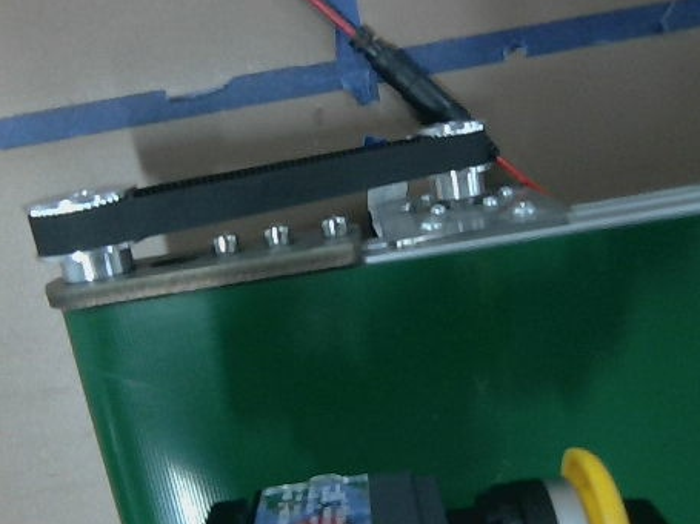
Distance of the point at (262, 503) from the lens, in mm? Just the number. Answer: 145
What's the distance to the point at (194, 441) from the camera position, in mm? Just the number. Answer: 187
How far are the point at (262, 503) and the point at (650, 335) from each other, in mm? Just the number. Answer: 106
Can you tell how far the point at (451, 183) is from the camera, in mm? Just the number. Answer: 203
